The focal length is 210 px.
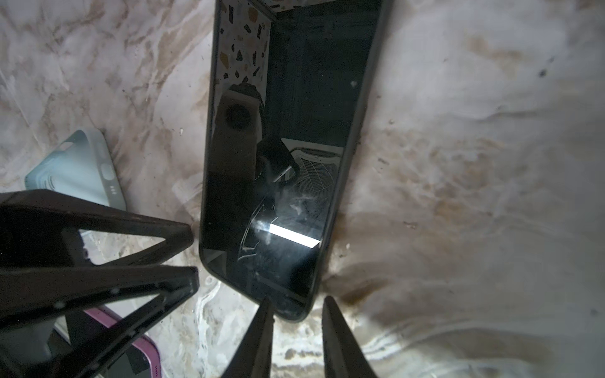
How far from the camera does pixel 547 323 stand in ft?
0.239

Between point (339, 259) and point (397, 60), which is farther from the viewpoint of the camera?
point (339, 259)

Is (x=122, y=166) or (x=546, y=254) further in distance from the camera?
(x=122, y=166)

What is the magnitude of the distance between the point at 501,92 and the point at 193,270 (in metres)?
0.144

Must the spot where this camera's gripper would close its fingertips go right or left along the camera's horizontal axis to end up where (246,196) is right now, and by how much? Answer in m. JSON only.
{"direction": "left", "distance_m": 0.026}

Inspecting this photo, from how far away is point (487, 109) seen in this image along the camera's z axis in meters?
0.070

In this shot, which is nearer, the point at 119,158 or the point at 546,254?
the point at 546,254

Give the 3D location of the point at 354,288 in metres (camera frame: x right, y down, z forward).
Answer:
(0.026, 0.045, 0.100)

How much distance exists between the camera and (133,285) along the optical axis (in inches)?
3.56

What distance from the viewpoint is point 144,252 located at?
0.435 ft

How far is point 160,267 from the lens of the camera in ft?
0.328

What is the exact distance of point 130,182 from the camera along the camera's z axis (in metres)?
0.162

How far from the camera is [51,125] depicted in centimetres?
20.1

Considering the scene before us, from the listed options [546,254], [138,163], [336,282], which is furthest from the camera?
[138,163]

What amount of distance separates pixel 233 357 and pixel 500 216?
98mm

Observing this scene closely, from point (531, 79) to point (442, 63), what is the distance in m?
0.025

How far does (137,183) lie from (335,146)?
15.2 centimetres

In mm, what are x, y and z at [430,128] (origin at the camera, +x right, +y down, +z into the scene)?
(48, -20, 78)

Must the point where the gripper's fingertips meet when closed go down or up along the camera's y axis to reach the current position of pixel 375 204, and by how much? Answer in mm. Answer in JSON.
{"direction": "up", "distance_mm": 44}

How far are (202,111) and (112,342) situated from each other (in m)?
0.113

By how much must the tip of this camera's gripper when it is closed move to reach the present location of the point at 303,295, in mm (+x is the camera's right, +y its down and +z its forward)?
(4, -1, 10)

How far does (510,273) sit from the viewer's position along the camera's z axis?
75 millimetres

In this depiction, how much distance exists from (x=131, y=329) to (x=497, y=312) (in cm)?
15.4

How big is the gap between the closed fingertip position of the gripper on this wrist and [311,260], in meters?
0.020

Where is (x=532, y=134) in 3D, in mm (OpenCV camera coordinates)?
(74, -16, 67)

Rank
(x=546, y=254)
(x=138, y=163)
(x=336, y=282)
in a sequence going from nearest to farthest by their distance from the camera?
(x=546, y=254), (x=336, y=282), (x=138, y=163)

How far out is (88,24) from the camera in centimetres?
15.2
